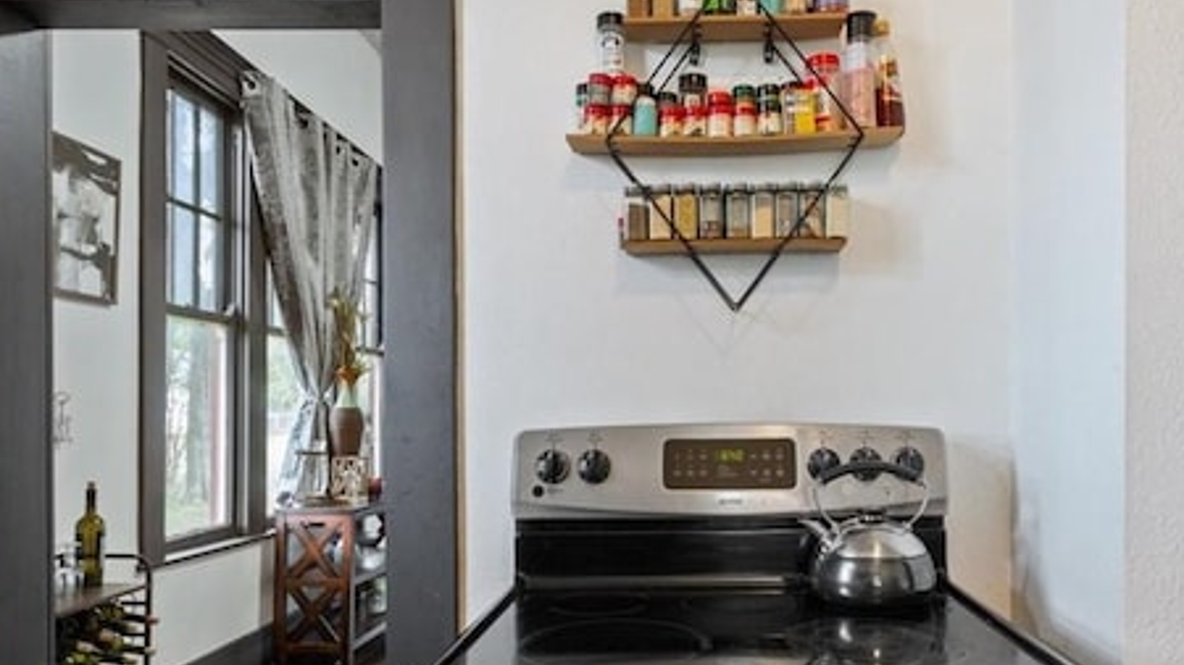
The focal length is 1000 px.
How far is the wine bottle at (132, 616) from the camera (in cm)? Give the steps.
Edges: (98, 611), (159, 620)
Real span ≈ 16.8 cm
Span in pixels = √((159 - 98)² + (620 - 611)²) = 62 px
Distance from the camera = focal length · real span / span in pixels = 1000 · 16.8 / 62 = 271.0 cm
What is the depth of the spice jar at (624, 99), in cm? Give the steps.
Edges: (630, 73), (623, 134)
Real span ≈ 10.2 cm
Span in pixels = √((630 - 623)² + (134 - 73)²) = 61 px
Distance from the camera = focal length · real span / span in pixels = 1000 · 10.2 / 61 = 167.2 cm
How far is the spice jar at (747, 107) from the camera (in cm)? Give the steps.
Edges: (745, 84), (746, 135)
Real span ≈ 8.6 cm
Span in pixels = √((746 - 745)² + (135 - 84)²) = 51 px
Distance from the camera = focal length · real span / span in pixels = 1000 · 8.6 / 51 = 168.6 cm
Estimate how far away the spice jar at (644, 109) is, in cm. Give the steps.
Edges: (645, 83), (644, 136)
Real span ≈ 9.0 cm
Span in pixels = √((645 - 644)² + (136 - 83)²) = 53 px
Distance from the camera = focal length · real span / span in pixels = 1000 · 9.0 / 53 = 169.8 cm
